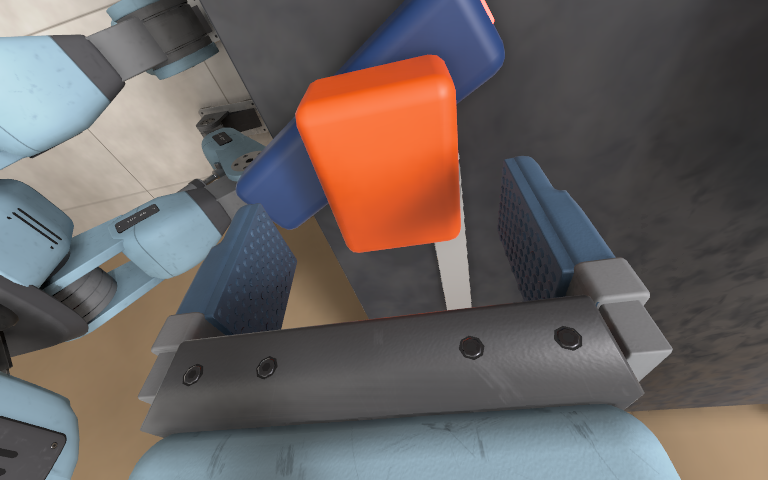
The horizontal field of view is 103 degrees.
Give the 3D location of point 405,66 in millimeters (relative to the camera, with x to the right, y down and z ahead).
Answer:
(9, -74, 131)

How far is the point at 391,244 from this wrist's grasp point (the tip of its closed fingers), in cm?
4.5

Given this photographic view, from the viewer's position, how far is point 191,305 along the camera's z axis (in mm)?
92

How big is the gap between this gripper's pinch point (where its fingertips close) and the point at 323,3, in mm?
120

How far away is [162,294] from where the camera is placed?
1276mm

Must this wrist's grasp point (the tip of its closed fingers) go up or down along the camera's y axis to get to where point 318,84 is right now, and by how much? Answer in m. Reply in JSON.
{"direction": "up", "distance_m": 0.061}

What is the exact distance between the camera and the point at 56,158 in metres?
1.30

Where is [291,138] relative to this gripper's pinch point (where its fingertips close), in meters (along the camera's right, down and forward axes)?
(-0.054, -0.049, 0.046)

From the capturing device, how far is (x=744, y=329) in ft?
1.26

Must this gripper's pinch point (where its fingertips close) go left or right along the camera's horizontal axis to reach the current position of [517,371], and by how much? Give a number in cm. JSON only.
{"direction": "right", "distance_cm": 2.4}

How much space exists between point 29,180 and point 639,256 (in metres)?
2.15

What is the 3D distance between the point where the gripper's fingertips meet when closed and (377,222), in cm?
3.1

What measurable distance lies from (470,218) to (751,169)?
20.2 centimetres

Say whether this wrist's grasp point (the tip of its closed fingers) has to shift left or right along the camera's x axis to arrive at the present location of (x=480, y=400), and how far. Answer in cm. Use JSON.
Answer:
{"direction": "right", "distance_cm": 1.6}

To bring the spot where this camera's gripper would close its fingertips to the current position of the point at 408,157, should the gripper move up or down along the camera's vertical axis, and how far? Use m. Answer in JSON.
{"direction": "up", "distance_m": 0.027}

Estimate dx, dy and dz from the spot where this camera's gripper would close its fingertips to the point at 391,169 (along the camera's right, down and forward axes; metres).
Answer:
(0.003, -0.022, 0.008)

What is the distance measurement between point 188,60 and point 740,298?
0.88 m

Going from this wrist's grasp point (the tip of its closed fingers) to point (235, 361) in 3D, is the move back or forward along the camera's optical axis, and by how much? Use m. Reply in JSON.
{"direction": "back", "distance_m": 0.062}

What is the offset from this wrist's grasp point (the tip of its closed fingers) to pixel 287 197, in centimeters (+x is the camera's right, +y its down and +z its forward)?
(-6.4, -1.8, 7.3)

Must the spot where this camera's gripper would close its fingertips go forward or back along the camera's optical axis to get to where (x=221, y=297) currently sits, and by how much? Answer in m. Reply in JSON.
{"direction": "back", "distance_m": 0.038}
